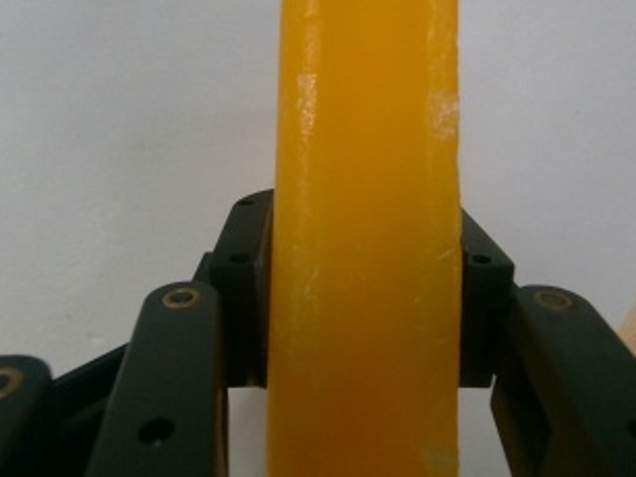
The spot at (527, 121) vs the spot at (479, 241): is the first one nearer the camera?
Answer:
No.
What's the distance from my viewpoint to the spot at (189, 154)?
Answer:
13.7 centimetres.
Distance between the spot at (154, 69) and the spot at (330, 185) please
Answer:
9.6 centimetres.
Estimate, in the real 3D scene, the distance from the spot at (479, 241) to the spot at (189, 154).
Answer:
9.0 centimetres.
